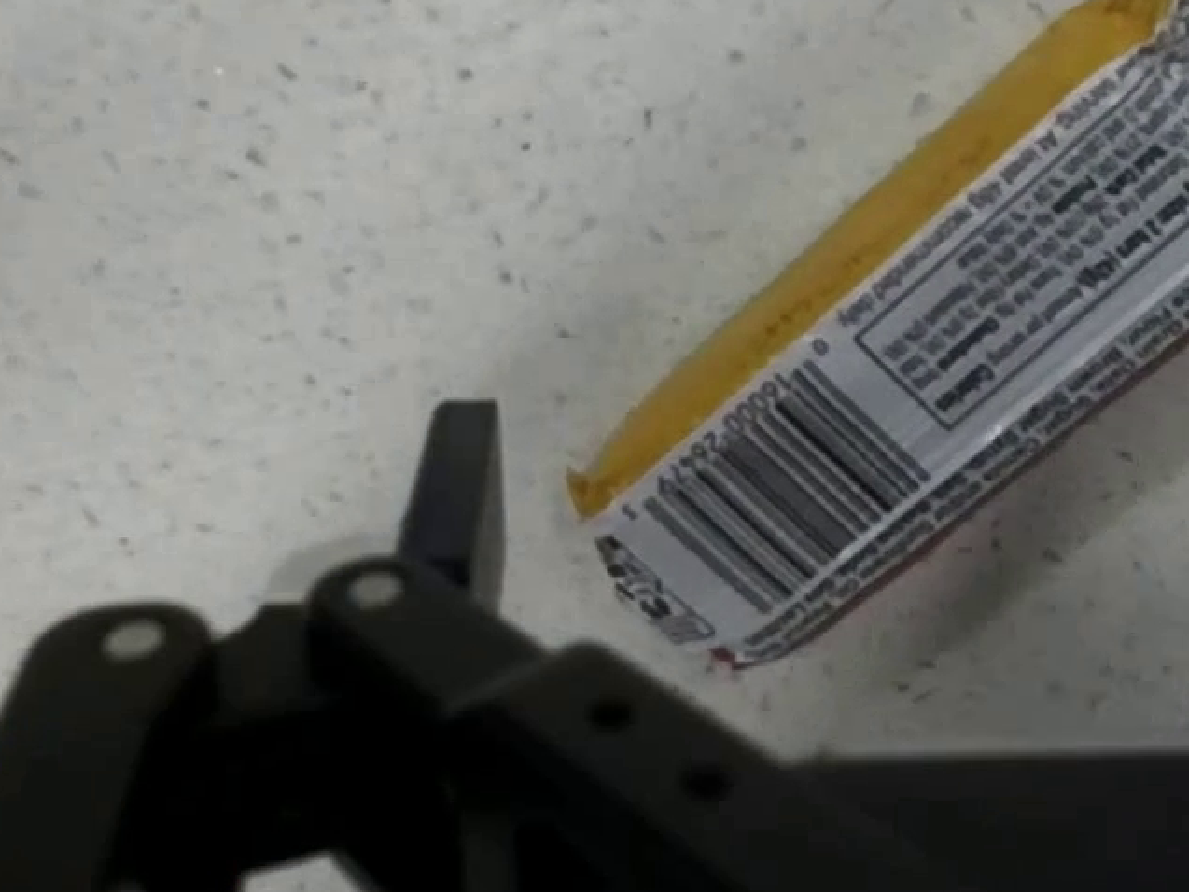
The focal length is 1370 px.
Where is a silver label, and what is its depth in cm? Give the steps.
Location: (956, 292)
Edge pixels: (906, 245), (1070, 426)
Span in pixels = √((1070 - 906)² + (426 - 245)²) = 244 px
True span ≈ 3.4 cm
Depth = focal length · true span / span in pixels = 1370 · 3.4 / 244 = 19.1 cm
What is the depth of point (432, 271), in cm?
20.9
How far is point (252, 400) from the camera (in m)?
0.217
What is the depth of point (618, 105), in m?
0.200
